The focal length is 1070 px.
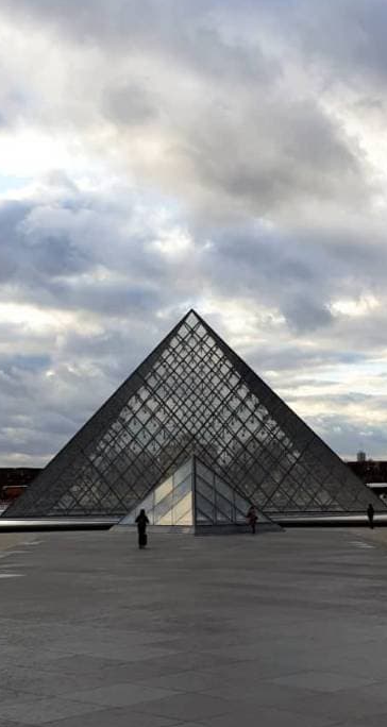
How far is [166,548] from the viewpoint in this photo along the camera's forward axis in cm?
2539

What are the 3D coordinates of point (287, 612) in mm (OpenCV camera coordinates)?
(1093, 2899, 12387)

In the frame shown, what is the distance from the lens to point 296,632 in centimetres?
1072

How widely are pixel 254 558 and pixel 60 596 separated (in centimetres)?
802

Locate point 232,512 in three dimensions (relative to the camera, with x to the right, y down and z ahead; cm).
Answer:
(128, 495, 3528)

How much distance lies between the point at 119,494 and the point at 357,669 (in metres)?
34.4

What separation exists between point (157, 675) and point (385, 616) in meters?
4.28

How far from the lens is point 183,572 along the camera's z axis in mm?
18438

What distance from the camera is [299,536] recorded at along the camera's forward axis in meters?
31.0

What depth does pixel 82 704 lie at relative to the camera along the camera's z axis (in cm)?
738

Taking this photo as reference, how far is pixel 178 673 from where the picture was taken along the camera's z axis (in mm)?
8457

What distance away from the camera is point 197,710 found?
7059 mm

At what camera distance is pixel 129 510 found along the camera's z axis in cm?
4113

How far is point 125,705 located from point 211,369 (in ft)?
121

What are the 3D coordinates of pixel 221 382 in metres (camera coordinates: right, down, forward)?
(1.15, 0.77, 43.67)

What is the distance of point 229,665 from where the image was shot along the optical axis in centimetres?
880
